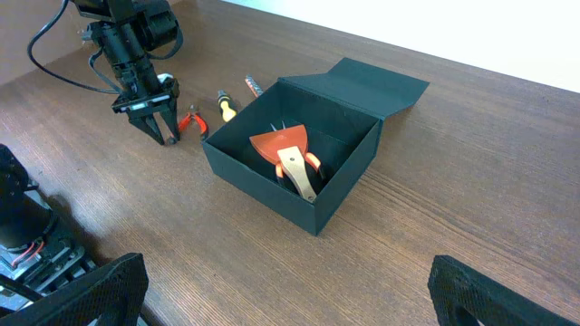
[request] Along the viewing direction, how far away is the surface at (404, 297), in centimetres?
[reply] 34.6 centimetres.
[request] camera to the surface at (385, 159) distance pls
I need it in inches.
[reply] 19.1 inches.
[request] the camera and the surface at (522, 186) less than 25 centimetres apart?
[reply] Nope.
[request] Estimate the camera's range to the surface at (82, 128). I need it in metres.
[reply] 0.606 metres.
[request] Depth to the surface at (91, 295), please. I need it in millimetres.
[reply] 70 millimetres.
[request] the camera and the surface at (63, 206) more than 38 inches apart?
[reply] Nope.
